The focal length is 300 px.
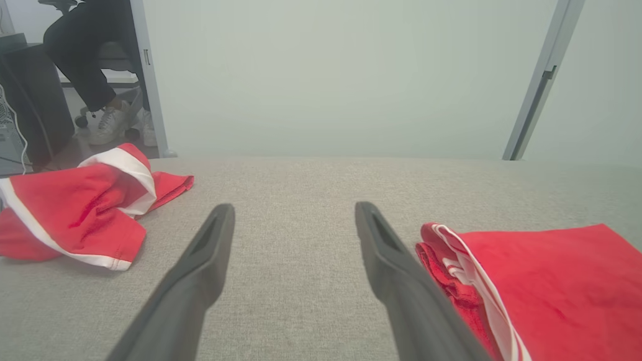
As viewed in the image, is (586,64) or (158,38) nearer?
(158,38)

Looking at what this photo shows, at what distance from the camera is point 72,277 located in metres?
0.268

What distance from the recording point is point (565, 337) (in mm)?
233

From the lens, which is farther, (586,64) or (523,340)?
(586,64)

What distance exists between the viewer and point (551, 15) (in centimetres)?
75.8

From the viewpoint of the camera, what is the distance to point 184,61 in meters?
0.745

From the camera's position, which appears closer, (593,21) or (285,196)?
(285,196)

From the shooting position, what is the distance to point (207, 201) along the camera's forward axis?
38.5 centimetres

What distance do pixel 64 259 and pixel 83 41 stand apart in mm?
1486

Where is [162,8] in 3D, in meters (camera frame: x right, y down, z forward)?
(-0.367, -0.401, 0.688)

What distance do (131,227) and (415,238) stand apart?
0.304 meters

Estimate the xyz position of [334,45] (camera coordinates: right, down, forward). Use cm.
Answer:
(3.2, -32.9, 75.5)

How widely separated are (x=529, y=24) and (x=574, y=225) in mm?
615

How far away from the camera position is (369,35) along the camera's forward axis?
2.464 feet

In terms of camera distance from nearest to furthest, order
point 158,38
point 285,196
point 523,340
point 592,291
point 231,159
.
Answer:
1. point 523,340
2. point 592,291
3. point 285,196
4. point 231,159
5. point 158,38

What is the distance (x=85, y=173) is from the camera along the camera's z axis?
293 millimetres

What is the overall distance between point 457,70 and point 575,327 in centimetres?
71.0

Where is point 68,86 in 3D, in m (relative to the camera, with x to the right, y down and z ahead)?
(-1.407, -0.529, 1.588)

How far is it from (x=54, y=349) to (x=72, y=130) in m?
1.849

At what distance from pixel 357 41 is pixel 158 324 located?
2.612ft

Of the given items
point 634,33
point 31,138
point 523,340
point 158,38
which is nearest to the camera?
point 523,340

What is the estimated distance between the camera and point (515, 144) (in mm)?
920

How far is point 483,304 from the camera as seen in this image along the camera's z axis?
0.805ft
